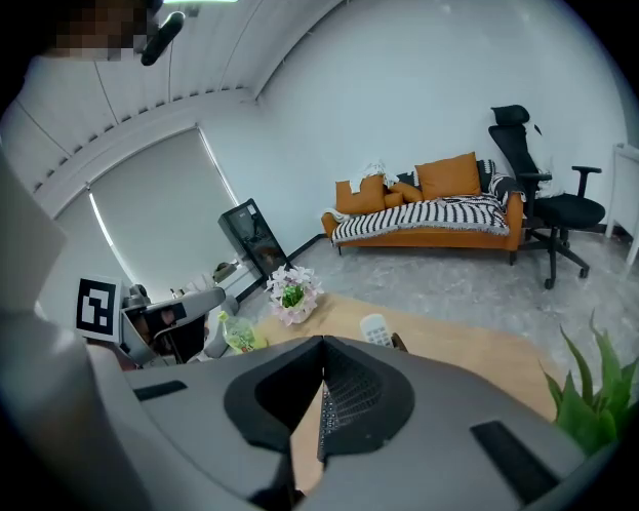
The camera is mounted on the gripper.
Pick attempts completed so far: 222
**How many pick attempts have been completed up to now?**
So far, 222 pick attempts have been completed.

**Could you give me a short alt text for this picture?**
Gripper's view of a room with an orange sofa

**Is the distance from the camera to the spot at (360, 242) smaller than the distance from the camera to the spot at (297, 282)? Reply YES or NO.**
NO.

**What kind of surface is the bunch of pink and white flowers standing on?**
A light wooden tabletop

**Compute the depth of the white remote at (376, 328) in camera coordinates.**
About 28.7 cm.

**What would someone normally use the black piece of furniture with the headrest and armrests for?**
Sitting, usually at a desk

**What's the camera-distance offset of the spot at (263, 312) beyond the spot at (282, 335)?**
About 104.1 cm.

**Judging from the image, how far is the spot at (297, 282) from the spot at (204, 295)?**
About 35.0 cm.

